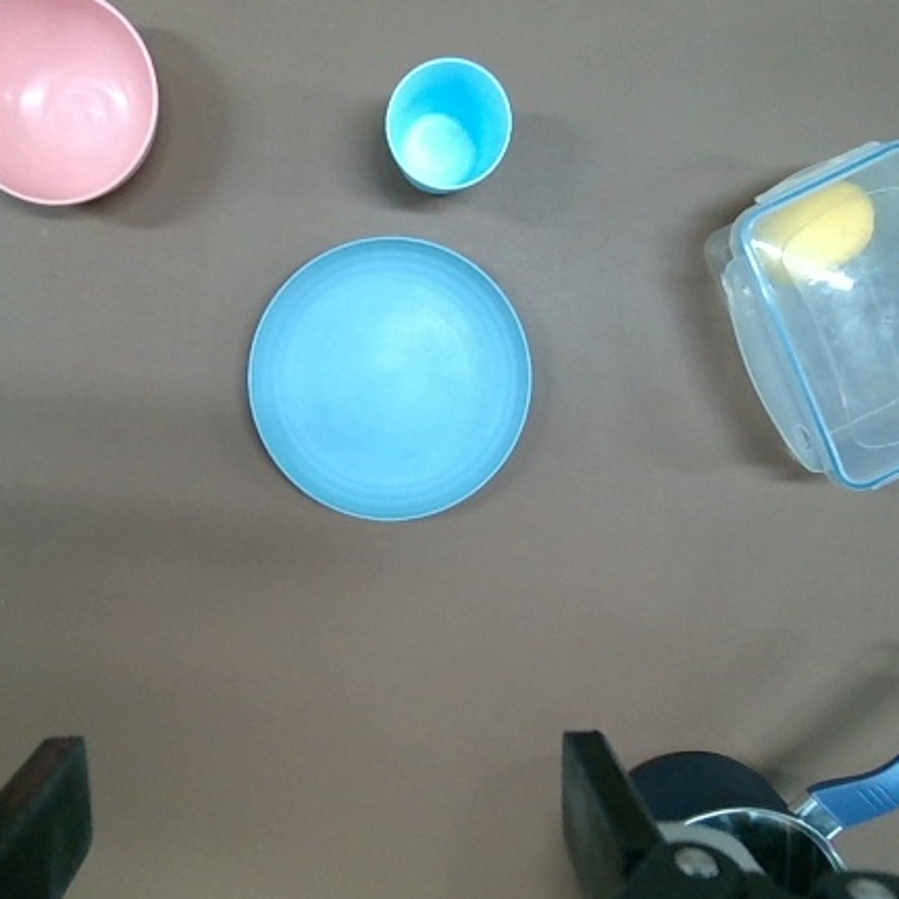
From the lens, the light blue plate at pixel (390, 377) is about 58.5 cm away.
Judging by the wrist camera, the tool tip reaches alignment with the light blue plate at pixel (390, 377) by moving up.
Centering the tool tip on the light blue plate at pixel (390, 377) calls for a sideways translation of 2.1 cm right.
